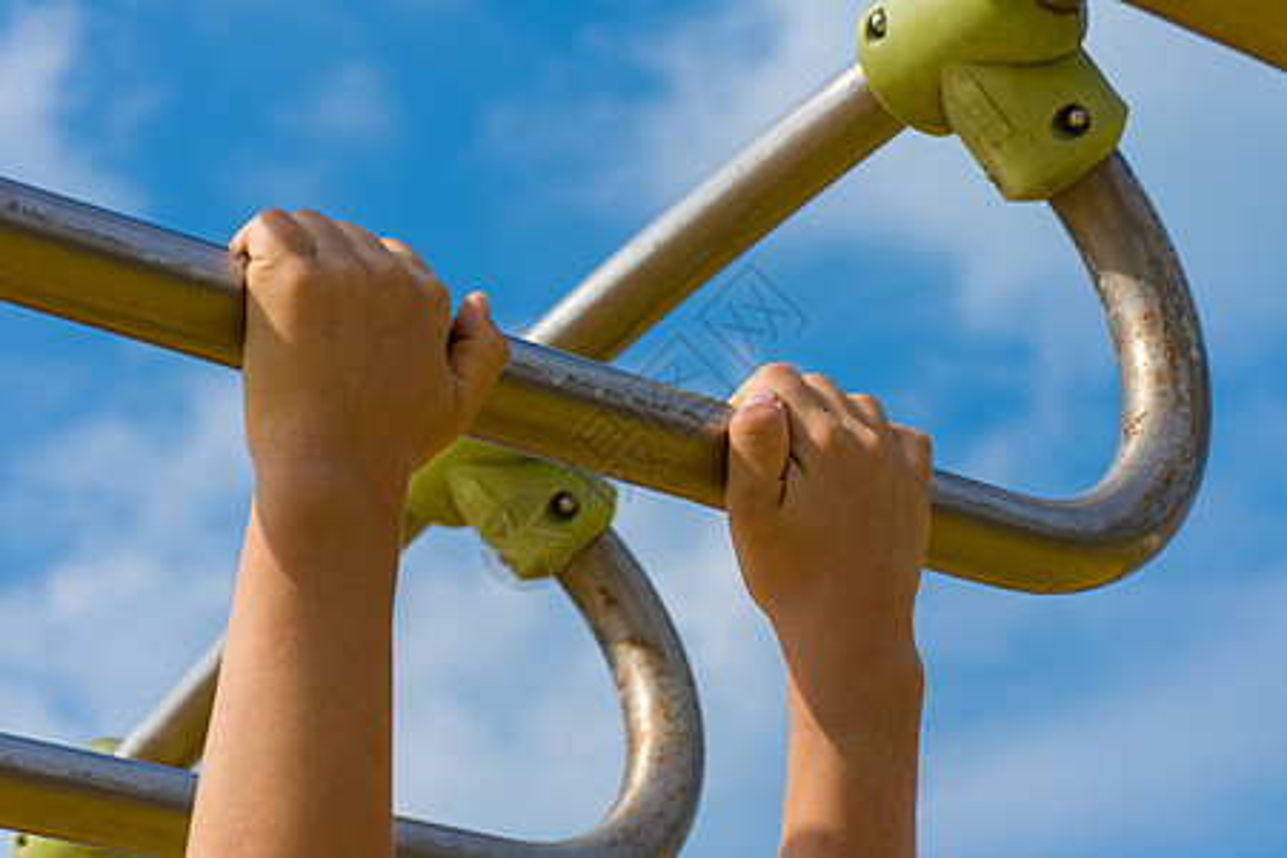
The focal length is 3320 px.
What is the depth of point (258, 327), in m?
1.079
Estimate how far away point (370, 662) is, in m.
1.122
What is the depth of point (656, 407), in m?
1.115
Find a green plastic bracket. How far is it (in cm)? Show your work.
Location: (513, 504)
Edge pixels: (413, 484), (607, 524)
Apparent size = √((607 − 413)² + (524 − 484)²) = 198 px
Physical size ≈ 8.5 cm
Distance = focal length × physical size ÷ apparent size = 3320 × 8.5 ÷ 198 = 142.5 cm
